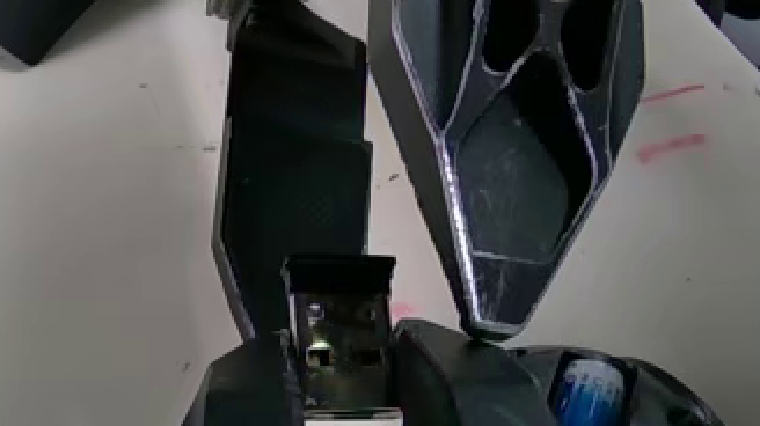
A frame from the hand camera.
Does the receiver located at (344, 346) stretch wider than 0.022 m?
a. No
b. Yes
a
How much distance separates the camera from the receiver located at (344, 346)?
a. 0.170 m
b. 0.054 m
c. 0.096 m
c
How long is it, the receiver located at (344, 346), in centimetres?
1.7 cm
